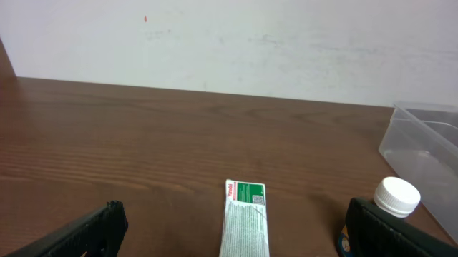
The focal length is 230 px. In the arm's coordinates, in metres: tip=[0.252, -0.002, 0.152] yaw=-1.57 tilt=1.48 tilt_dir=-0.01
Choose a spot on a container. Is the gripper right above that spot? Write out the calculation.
Container: pixel (418, 145)
Spot straight below the gripper: below the image
Error right in the image ≈ 0.294 m
Error up in the image ≈ 0.220 m
Image right, in the arm's axes = (cos(yaw), sin(yaw)) = (cos(-1.57), sin(-1.57)) = (0.001, -1.000)
Image up, in the arm's axes = (-sin(yaw), cos(yaw)) = (1.000, 0.001)
Move = error right × image right + error up × image up = 0.294 × (0.001, -1.000) + 0.220 × (1.000, 0.001) = (0.220, -0.294) m
Target = tip + move = (0.252, -0.002) + (0.220, -0.294) = (0.472, -0.296) m
Length of the move = √(0.220² + (-0.294)²) = 0.367 m
Lined up (within 0.02 m)? 0.367 ≥ 0.02, so no
